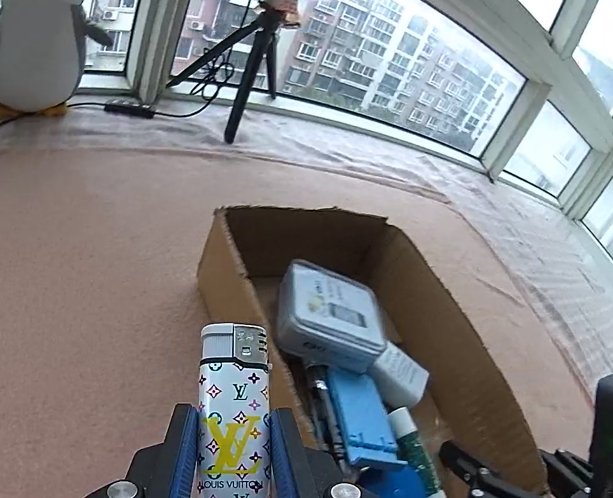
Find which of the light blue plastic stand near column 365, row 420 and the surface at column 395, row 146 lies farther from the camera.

surface at column 395, row 146

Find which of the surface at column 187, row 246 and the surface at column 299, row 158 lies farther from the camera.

surface at column 299, row 158

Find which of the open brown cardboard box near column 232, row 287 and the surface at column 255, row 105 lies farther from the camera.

surface at column 255, row 105

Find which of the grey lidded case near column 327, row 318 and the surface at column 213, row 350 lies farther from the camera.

grey lidded case near column 327, row 318

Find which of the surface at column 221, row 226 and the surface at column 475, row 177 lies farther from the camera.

surface at column 475, row 177

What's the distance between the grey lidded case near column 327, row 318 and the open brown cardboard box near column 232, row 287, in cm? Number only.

6.3

